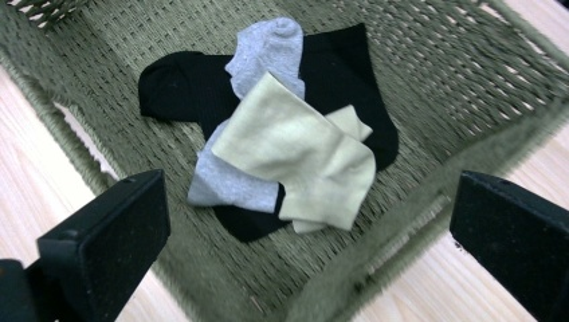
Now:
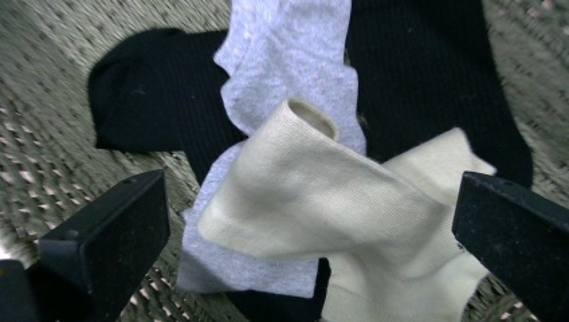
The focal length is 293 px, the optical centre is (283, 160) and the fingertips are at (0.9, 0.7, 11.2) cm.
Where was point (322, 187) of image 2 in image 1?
[281, 118]
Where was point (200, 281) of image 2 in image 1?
[203, 195]
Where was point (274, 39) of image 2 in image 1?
[260, 60]
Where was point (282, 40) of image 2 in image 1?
[264, 61]
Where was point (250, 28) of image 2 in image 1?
[247, 53]
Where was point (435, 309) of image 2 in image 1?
[342, 204]
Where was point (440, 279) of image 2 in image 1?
[345, 185]
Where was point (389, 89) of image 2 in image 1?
[321, 93]
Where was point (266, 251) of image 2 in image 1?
[249, 164]
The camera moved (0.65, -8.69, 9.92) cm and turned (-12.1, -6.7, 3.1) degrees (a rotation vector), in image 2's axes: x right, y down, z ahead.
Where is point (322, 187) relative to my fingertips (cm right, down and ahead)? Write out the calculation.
Same point in image 1: (281, 118)
Lens distortion: small
Corrected for the turn = (281, 118) rotated by (12.1, 6.7, -3.1) degrees = (312, 51)
Parallax in y = 51 − 187 = -136 px
Pixels from centre = 51 − 160 = -109 px
Depth = (focal length × move down − pixels from centre × move ahead) ÷ parallax = (293 × (-8.69) − (-109) × 9.92) ÷ (-136) = (-2546.17 − (-1081.28)) ÷ (-136) = -1464.89 ÷ (-136) = 10.8 cm
Right of the camera = (x − centre x) × depth ÷ focal length = (322 − 283) × 10.8 ÷ 293 = 1.4 cm
Down from the camera = (y − centre y) × depth ÷ focal length = (187 − 160) × 10.8 ÷ 293 = 1.0 cm
Offset = (right, down, depth) − fingertips = (1.4, 1.0, 10.8) − (0.9, 0.7, 11.2) = (0.5, 0.3, -0.4) cm
Between the fingers? yes
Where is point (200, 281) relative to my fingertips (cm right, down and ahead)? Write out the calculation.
Same point in image 1: (203, 195)
Lens distortion: small
Corrected for the turn = (203, 195) rotated by (12.1, 6.7, -3.1) degrees = (239, 136)
Parallax in y = 136 − 281 = -145 px
Pixels from centre = 136 − 160 = -24 px
Depth = (focal length × move down − pixels from centre × move ahead) ÷ parallax = (293 × (-8.69) − (-24) × 9.92) ÷ (-145) = (-2546.17 − (-238.08)) ÷ (-145) = -2308.09 ÷ (-145) = 15.9 cm
Right of the camera = (x − centre x) × depth ÷ focal length = (200 − 283) × 15.9 ÷ 293 = -4.5 cm
Down from the camera = (y − centre y) × depth ÷ focal length = (281 − 160) × 15.9 ÷ 293 = 6.6 cm
Offset = (right, down, depth) − fingertips = (-4.5, 6.6, 15.9) − (0.9, 0.7, 11.2) = (-5.4, 5.9, 4.7) cm
Between the fingers? no
